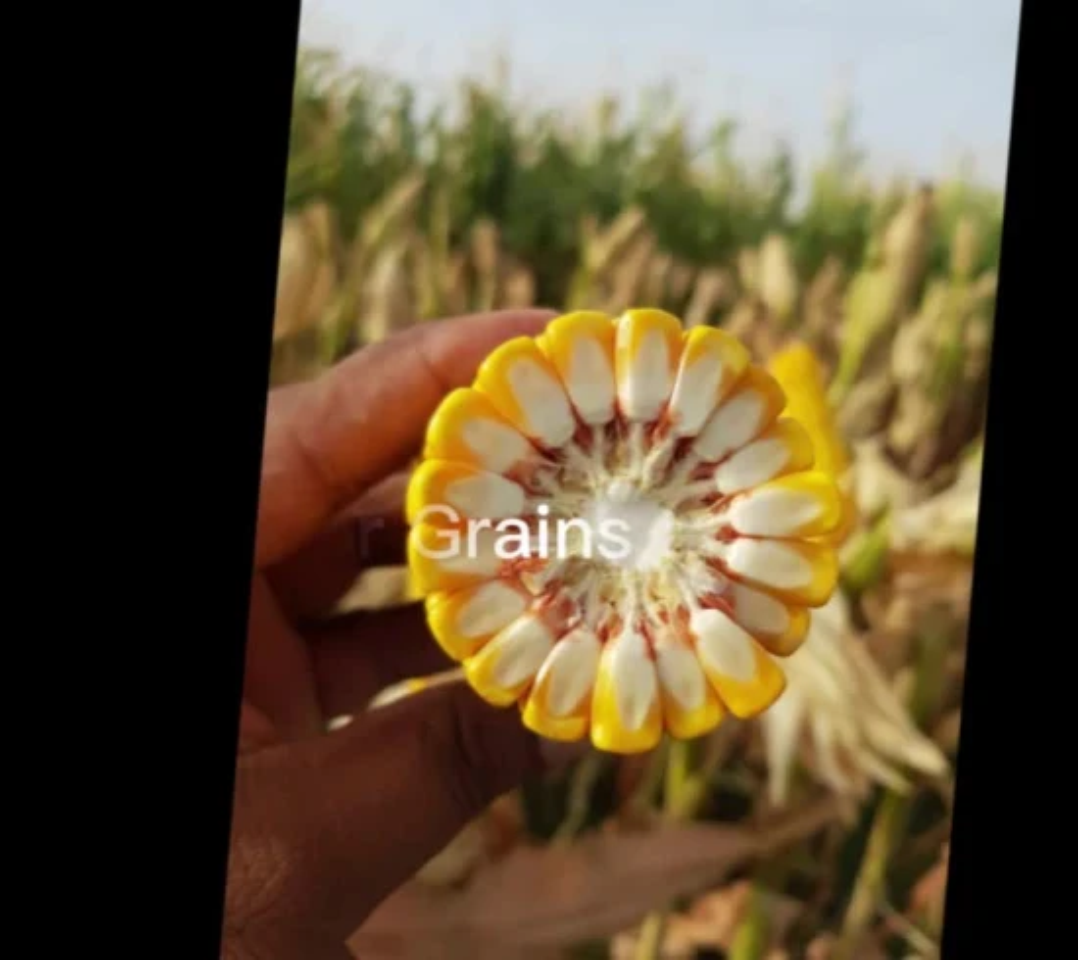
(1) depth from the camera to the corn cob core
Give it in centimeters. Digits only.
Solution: 24.0
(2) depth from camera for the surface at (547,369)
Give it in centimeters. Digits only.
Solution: 23.9
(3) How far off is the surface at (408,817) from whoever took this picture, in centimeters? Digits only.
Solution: 24.0
